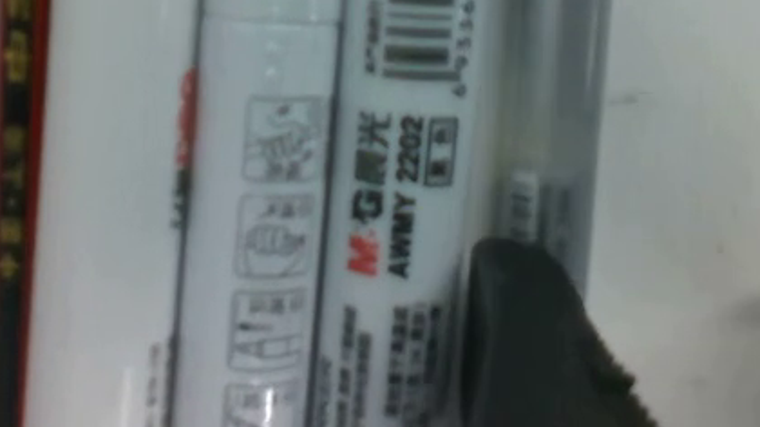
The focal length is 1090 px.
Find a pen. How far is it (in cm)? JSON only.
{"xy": [565, 8], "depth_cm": 11.5}
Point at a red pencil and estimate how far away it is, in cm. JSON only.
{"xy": [24, 98], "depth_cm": 12.2}
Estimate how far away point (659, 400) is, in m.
0.129
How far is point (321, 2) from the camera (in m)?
0.106
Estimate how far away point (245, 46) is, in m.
0.107
